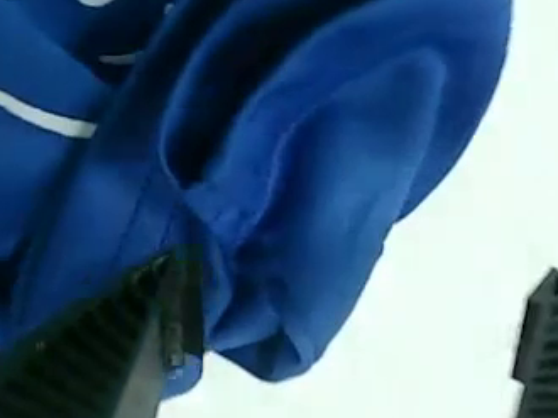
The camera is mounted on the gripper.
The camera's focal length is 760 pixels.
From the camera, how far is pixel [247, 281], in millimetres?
~169 mm
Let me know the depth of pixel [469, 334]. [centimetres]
~19.8 cm
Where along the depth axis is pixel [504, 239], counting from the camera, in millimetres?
~194 mm
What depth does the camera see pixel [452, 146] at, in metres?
~0.166 m
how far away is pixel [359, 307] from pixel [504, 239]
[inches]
~1.6 in
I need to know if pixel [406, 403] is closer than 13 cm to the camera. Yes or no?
No
